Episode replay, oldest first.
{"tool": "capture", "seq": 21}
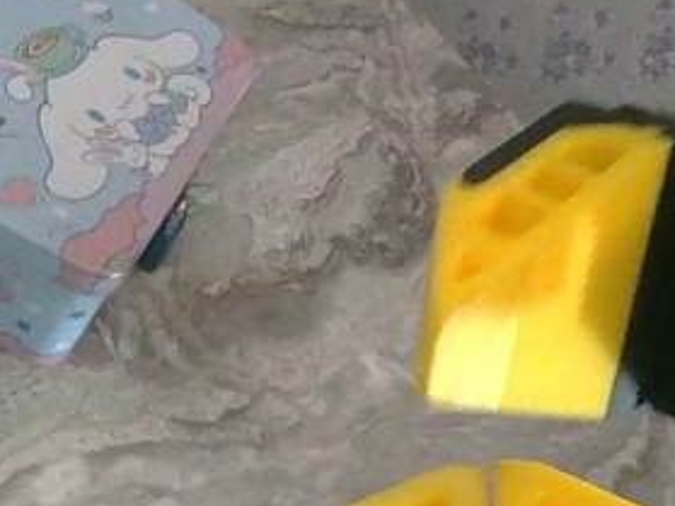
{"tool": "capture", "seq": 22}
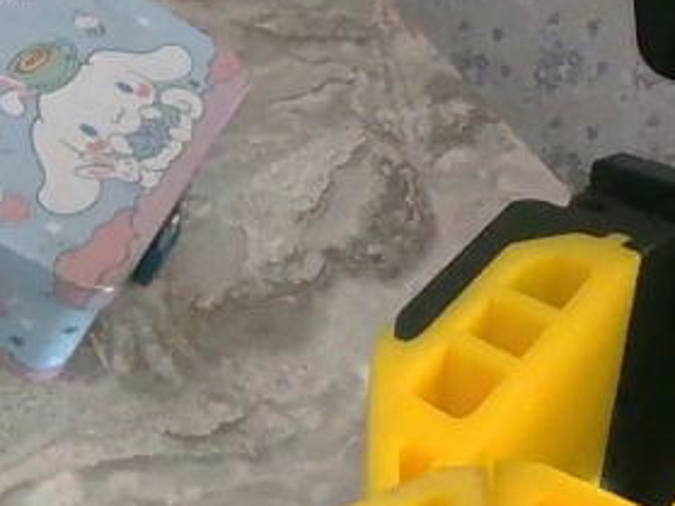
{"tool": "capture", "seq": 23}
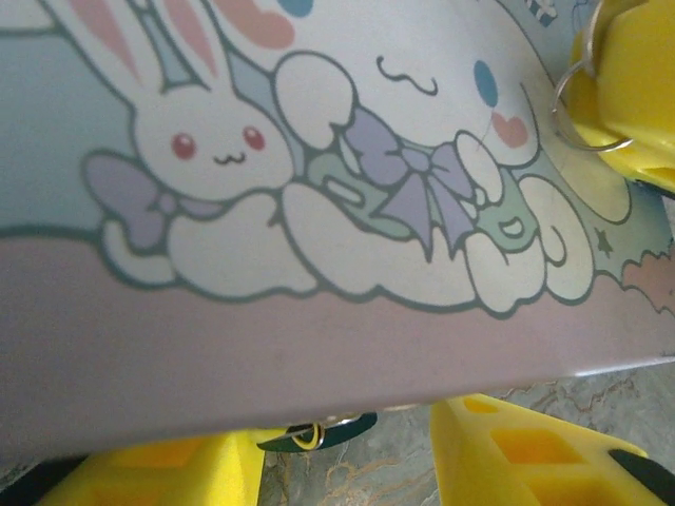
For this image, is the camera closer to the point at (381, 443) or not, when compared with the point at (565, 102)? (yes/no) no
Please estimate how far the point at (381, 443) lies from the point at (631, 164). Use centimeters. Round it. around 10 cm
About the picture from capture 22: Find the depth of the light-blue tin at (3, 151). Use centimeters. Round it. around 38 cm
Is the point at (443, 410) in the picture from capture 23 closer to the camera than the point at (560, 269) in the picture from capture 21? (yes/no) yes
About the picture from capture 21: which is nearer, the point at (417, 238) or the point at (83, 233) the point at (83, 233)
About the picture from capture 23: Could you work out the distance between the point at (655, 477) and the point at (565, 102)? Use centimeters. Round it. around 6 cm
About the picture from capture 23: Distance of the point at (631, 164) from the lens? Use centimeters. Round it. around 8 cm
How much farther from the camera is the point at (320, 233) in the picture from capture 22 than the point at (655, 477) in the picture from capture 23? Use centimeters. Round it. 50 cm
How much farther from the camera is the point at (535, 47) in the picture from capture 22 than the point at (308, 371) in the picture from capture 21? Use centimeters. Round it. 24 cm
